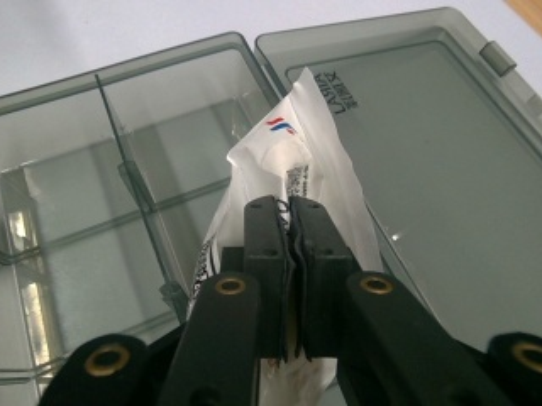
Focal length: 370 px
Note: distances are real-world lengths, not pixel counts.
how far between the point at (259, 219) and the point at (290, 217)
0.9 cm
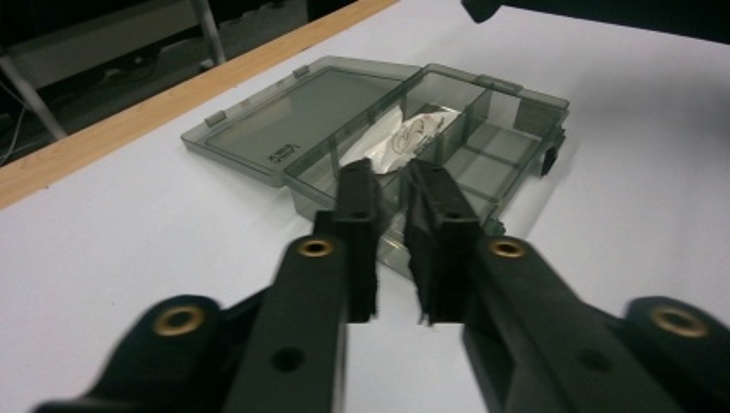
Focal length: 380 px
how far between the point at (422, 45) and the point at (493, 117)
19.3 cm
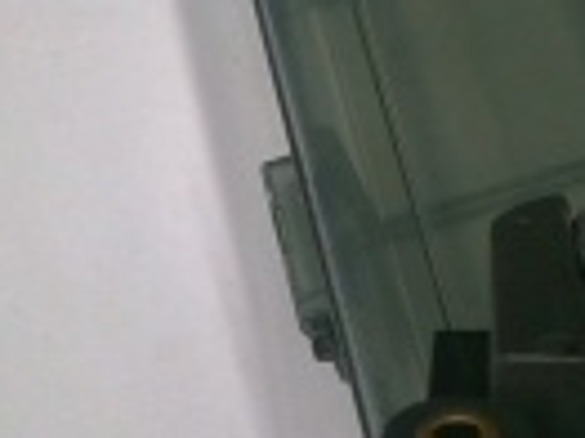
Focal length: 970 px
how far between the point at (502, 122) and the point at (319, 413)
5.8 cm
